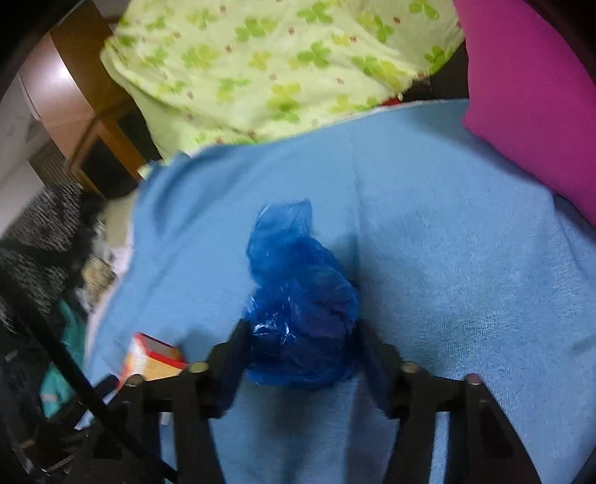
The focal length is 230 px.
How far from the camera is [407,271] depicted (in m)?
0.14

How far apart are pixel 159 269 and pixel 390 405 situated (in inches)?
14.19

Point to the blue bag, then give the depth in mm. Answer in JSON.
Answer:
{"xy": [298, 305], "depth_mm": 104}

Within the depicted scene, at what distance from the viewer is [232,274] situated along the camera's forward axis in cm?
22.7

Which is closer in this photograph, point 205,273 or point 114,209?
point 205,273

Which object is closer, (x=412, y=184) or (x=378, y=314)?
(x=378, y=314)

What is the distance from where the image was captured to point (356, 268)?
164 millimetres

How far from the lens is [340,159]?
283mm

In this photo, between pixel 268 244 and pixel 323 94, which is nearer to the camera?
pixel 268 244

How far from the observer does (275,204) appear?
0.27 metres

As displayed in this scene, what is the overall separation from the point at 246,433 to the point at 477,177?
0.30 meters

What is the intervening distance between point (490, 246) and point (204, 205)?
0.41 meters

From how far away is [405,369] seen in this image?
2.90 inches

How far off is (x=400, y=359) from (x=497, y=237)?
0.13 metres

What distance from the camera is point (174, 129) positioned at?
26.18 inches

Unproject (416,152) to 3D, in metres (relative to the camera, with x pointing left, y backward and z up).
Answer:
(-0.139, -0.230, 0.133)

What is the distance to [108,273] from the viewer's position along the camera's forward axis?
477 mm

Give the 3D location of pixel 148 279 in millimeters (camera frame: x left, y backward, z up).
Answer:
(254, -316, -28)
